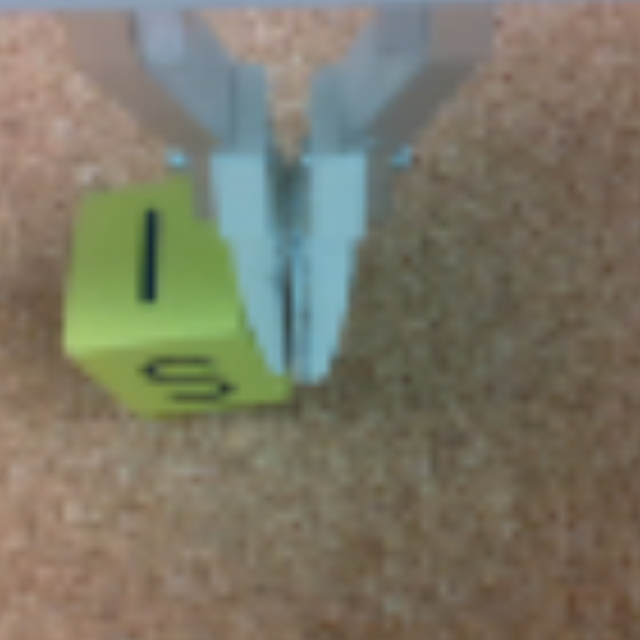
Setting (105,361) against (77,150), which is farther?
(77,150)

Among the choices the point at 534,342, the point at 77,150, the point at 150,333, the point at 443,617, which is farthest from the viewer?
the point at 77,150

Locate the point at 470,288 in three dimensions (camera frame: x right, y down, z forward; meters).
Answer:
(0.033, -0.007, 0.212)

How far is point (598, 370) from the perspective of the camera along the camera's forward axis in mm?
203

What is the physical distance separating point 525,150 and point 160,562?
12.4cm

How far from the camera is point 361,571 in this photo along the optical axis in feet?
0.62

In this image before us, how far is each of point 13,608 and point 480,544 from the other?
3.59 inches

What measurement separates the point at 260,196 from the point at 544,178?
0.322ft

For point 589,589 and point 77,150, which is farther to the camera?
point 77,150

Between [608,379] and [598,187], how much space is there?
4.8cm

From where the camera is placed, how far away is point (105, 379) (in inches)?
7.44

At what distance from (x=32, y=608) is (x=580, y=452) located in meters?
0.11

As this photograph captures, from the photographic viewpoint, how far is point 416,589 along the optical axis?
0.610ft

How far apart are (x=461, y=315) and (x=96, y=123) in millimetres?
102

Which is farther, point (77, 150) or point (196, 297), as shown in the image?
point (77, 150)

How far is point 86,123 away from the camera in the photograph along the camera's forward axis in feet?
0.78

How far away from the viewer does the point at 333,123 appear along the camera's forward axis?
14.6 centimetres

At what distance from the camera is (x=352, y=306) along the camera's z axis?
21.2 centimetres

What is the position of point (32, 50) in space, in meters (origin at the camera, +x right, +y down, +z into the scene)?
(-0.074, -0.069, 0.247)

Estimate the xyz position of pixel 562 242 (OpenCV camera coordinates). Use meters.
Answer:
(0.054, -0.017, 0.216)

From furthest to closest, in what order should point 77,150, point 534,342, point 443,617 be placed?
1. point 77,150
2. point 534,342
3. point 443,617

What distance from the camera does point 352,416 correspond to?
0.20 m

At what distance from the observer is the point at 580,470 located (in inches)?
7.63
